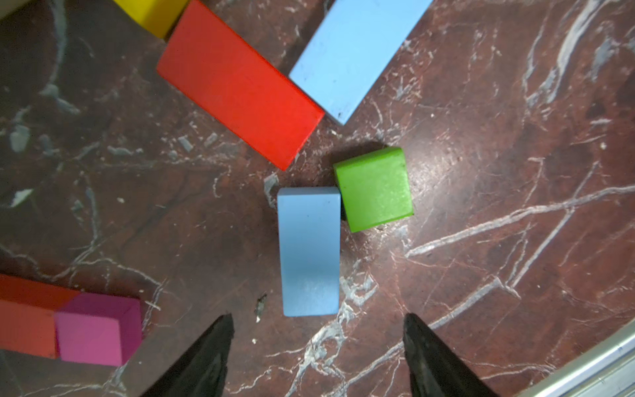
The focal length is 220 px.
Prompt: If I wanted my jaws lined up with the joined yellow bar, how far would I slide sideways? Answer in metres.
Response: Roughly 0.060 m left.

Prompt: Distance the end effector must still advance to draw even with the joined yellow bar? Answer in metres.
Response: About 0.040 m.

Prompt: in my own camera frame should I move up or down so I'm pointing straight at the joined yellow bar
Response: Up, toward the joined yellow bar.

